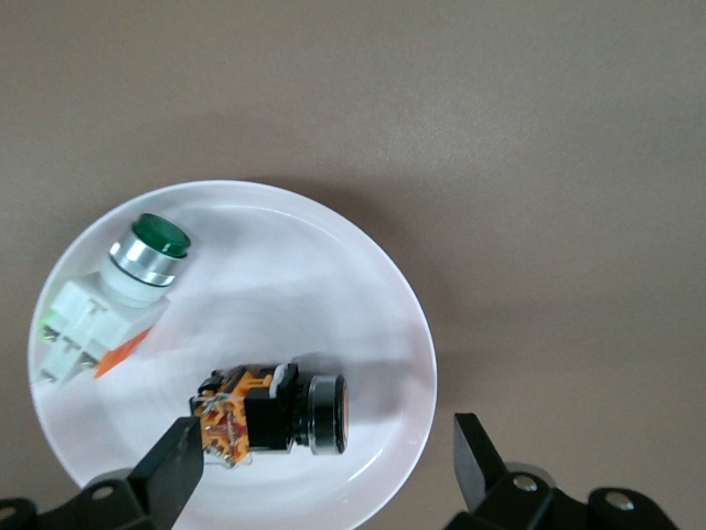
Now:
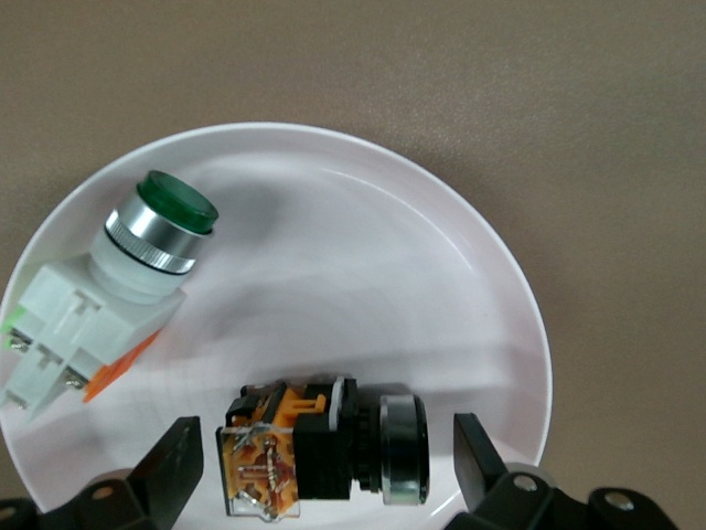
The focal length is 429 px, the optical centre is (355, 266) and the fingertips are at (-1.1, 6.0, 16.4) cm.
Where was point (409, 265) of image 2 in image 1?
[335, 278]
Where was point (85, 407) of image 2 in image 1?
[96, 382]
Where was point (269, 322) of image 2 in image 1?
[232, 321]
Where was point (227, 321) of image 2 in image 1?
[201, 321]
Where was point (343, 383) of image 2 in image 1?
[286, 367]
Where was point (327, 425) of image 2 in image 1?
[268, 394]
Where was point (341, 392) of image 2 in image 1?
[282, 372]
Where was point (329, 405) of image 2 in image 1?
[271, 381]
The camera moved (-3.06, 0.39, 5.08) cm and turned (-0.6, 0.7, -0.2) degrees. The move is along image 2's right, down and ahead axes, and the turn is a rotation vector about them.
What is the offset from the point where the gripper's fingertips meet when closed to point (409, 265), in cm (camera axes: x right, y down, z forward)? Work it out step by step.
Match in image 1: (335, 278)
Lens distortion: small
Corrected for the turn = (335, 278) rotated by (0.6, -0.7, 0.2) degrees = (330, 273)
Disparity in x = 330 - 409 = -79 px
Pixels from centre = 330 - 355 = -25 px
Depth = (focal length · move right - pixels from centre · move ahead) / disparity = (429 · (-3.06) - (-25) · 5.08) / (-79) = (-1312.74 - (-127)) / (-79) = -1185.74 / (-79) = 15.0 cm
Right of the camera = (x - centre x) · depth / focal length = (409 - 355) · 15.0 / 429 = 1.9 cm
Down from the camera = (y - centre y) · depth / focal length = (265 - 266) · 15.0 / 429 = 0.0 cm
From the fingertips = (right, down, depth) - fingertips = (1.9, 0.0, 15.0) - (-1.1, 6.0, 16.4) = (3.0, -6.0, -1.4) cm
Is that point where the fingertips would close? no
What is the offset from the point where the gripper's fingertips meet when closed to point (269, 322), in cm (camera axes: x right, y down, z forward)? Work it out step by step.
Match in image 1: (232, 321)
Lens distortion: small
Corrected for the turn = (232, 321) rotated by (0.6, -0.7, 0.2) degrees = (226, 316)
Disparity in x = 226 - 269 = -43 px
Pixels from centre = 226 - 355 = -129 px
Depth = (focal length · move right - pixels from centre · move ahead) / disparity = (429 · (-3.06) - (-129) · 5.08) / (-43) = (-1312.74 - (-655.32)) / (-43) = -657.42 / (-43) = 15.3 cm
Right of the camera = (x - centre x) · depth / focal length = (269 - 355) · 15.3 / 429 = -3.1 cm
Down from the camera = (y - centre y) · depth / focal length = (322 - 266) · 15.3 / 429 = 2.0 cm
From the fingertips = (right, down, depth) - fingertips = (-3.1, 2.0, 15.3) - (-1.1, 6.0, 16.4) = (-2.0, -4.0, -1.1) cm
Is that point where the fingertips would close? no
